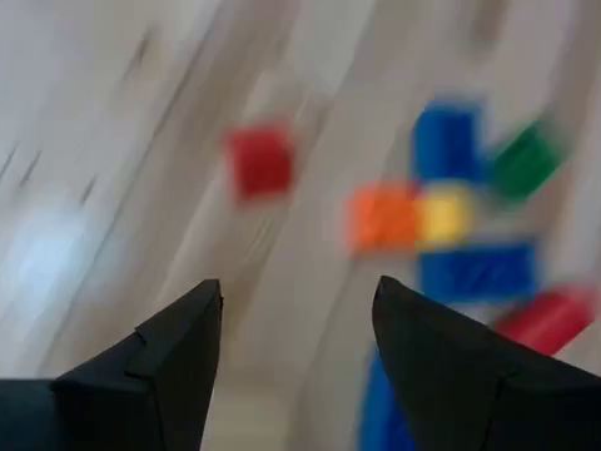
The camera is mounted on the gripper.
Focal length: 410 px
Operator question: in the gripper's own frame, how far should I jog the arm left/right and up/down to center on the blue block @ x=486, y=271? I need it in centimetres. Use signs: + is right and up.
11.2, -4.0
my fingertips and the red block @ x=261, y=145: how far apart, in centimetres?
12.2
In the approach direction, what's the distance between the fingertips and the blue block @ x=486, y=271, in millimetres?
100
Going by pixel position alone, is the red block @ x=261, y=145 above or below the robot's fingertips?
above
